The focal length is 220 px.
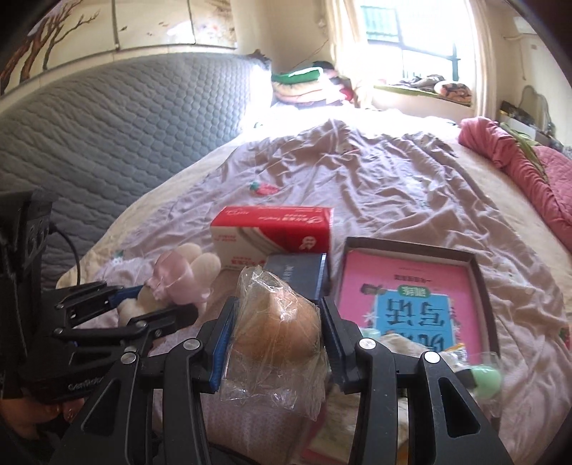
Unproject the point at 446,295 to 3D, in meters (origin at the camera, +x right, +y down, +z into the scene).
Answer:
(0.233, 0.071, 0.242)

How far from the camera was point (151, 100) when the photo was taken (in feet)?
1.95

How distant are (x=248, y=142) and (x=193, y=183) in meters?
0.25

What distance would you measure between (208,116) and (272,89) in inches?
38.01

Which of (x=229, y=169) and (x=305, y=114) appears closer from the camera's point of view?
(x=229, y=169)

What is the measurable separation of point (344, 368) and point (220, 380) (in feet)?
0.14

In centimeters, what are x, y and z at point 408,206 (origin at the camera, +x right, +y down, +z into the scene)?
(26.2, -8.1, 39.9)

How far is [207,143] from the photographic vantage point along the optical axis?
0.92 meters

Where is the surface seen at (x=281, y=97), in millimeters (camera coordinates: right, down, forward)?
(-5, -1247, 1563)

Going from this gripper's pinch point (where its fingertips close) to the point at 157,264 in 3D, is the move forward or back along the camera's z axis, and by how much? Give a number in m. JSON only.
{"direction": "forward", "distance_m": 0.023}

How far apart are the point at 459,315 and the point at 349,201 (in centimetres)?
31.7

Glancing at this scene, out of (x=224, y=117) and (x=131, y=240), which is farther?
(x=224, y=117)

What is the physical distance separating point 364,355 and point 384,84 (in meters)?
3.19

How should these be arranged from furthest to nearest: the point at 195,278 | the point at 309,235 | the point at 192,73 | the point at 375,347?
the point at 192,73 > the point at 309,235 > the point at 195,278 > the point at 375,347

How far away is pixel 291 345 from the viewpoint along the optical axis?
3.26 inches

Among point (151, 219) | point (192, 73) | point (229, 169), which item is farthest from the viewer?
point (192, 73)

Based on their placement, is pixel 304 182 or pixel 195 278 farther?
pixel 304 182

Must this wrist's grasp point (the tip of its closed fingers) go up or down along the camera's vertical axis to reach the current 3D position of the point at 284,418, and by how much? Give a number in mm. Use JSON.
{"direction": "down", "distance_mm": 141}

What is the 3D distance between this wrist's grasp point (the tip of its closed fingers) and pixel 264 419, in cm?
15.4

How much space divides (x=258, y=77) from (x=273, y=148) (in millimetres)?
1126

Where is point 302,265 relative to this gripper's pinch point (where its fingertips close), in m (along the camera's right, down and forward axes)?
(0.023, -0.012, 0.130)

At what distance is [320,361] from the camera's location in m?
0.09

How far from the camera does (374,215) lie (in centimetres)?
41.2

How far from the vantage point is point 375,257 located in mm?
310

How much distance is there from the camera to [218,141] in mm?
983

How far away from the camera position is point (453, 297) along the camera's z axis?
237 millimetres

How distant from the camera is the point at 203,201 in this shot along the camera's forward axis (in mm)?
530
